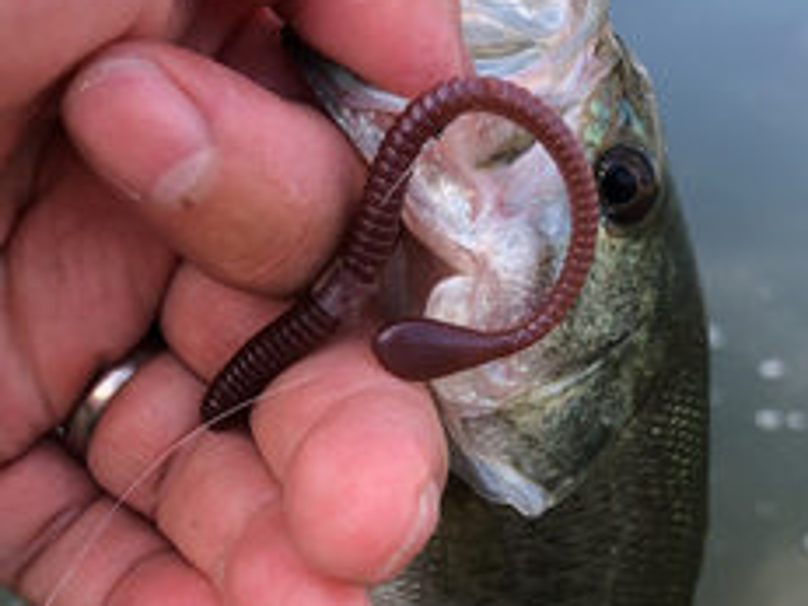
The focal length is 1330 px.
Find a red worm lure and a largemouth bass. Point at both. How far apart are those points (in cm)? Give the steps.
Red worm lure: at (379, 243), depth ≈ 18.5 cm
Largemouth bass: at (533, 513), depth ≈ 22.2 cm
Gap across the image ≈ 4.6 cm
Depth gap = 22.2 − 18.5 = 3.7 cm
Total distance = √(gap across the image² + depth gap²) = √(4.6² + 3.7²) = 5.9 cm
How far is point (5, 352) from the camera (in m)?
0.233
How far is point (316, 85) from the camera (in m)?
0.202
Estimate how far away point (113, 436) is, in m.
0.237
